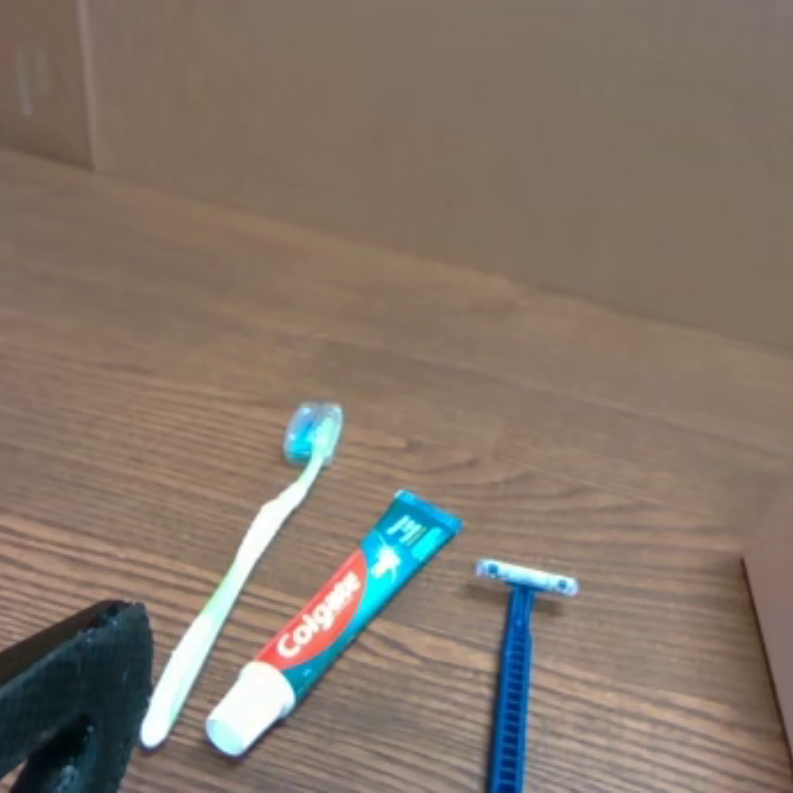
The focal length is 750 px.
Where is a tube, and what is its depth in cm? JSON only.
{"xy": [415, 528], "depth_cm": 33.7}
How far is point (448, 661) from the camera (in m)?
0.29
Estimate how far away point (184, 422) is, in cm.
38.2
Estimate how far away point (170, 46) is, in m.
0.57
